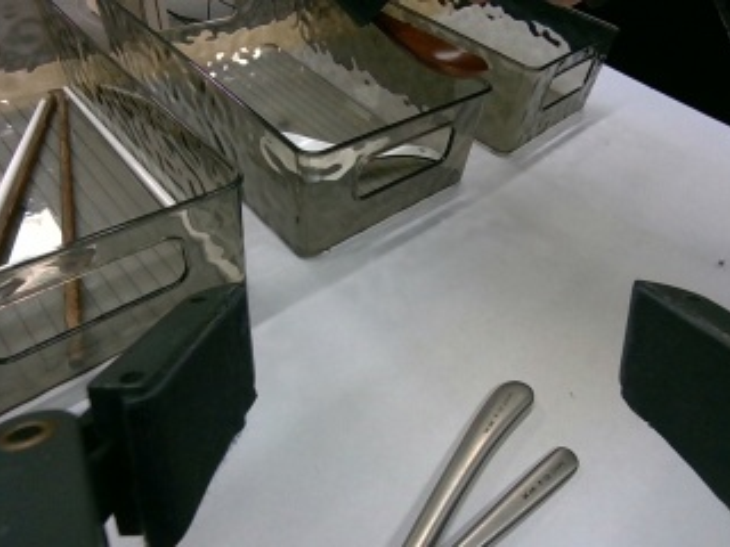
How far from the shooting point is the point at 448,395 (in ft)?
0.821

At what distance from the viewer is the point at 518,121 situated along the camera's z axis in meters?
0.382

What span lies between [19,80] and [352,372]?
1.096 feet

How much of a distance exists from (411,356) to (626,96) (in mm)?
418

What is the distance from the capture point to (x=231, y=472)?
21.5 centimetres

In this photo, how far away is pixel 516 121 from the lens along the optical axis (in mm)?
382

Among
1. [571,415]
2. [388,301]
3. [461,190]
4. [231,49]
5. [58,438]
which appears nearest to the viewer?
[58,438]

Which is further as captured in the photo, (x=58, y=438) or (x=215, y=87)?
(x=215, y=87)

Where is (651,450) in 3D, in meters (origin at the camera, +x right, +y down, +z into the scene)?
(0.144, 0.089, 0.239)

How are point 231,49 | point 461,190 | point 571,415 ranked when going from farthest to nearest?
point 231,49 > point 461,190 > point 571,415

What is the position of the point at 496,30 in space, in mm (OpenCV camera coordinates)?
(138, -254, 508)

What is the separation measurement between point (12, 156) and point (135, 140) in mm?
83

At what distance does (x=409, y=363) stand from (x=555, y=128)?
299 millimetres

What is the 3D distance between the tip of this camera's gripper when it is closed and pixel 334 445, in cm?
13.8

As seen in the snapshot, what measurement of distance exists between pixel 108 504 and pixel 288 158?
8.30 inches

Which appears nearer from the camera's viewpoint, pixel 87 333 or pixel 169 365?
pixel 169 365

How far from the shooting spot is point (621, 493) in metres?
0.223

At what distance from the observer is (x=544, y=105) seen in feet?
1.298

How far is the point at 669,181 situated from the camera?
0.406m

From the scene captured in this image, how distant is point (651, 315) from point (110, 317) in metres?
0.217

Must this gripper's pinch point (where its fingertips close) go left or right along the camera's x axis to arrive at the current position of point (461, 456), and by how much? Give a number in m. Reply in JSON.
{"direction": "right", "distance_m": 0.028}

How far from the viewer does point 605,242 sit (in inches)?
13.56

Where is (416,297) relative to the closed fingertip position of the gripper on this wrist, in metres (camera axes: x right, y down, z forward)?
(0.013, 0.007, 0.179)

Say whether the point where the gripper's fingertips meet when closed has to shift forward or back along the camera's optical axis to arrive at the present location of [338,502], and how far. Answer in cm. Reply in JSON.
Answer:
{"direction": "forward", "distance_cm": 9.8}

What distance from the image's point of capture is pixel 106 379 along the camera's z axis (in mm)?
68

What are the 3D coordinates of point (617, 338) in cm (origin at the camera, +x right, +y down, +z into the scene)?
(15.1, 3.9, 28.5)

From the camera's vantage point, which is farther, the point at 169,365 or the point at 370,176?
the point at 370,176
